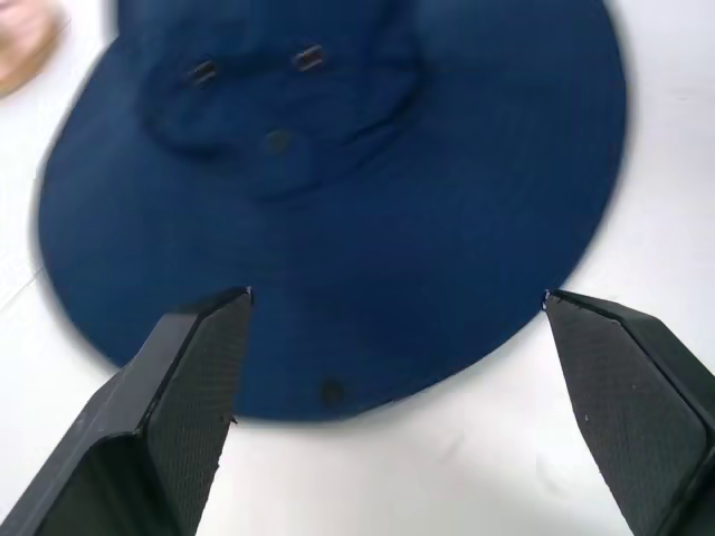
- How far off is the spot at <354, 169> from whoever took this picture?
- 0.200 m.
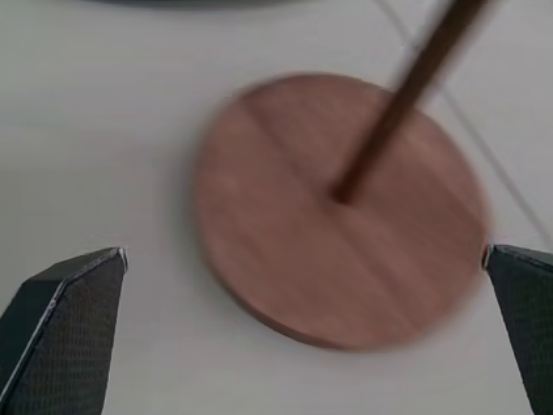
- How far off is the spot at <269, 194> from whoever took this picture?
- 0.241 m.
